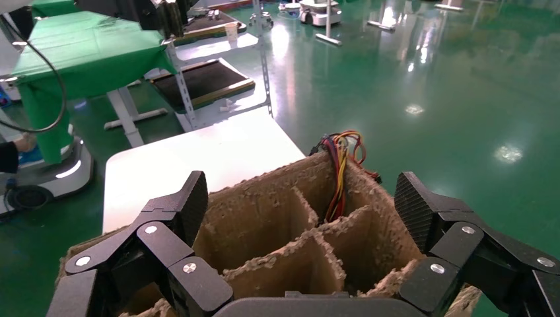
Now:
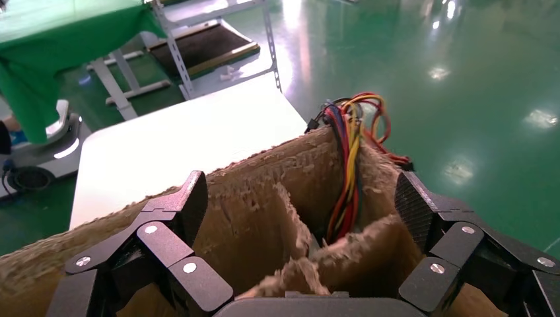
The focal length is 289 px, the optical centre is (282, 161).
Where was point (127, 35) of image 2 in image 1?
[143, 71]
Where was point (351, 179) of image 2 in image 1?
[340, 186]
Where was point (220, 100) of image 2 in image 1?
[226, 129]
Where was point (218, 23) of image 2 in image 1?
[217, 60]
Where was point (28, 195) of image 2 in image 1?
[24, 214]
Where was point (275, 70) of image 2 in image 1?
[268, 104]
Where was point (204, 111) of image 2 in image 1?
[213, 139]
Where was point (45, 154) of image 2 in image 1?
[48, 174]
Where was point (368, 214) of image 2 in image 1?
[351, 208]
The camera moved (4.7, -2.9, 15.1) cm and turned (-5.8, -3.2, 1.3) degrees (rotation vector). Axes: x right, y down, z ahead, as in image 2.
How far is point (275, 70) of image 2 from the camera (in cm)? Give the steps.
Same point in image 1: (268, 104)
Lens distortion: small
Without the rotation = (268, 104) rotated by (5.8, 3.2, -1.3) degrees = (282, 73)
Parallax in x = 282 - 275 = 7 px, too small to triangulate
Depth ~ 162.7 cm
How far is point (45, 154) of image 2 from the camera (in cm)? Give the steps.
Same point in image 1: (48, 174)
Lens distortion: small
Without the rotation = (48, 174) rotated by (5.8, 3.2, -1.3) degrees = (74, 150)
Parallax in x = 74 - 45 = 29 px
Pixels from centre = 74 - 282 = -208 px
Depth = (focal length * move right - pixels from centre * move ahead) / parallax = (289 * 4.7 - (-208) * 15.1) / 29 = (1358.3 - (-3140.8)) / 29 = 4499.1 / 29 = 155.1 cm
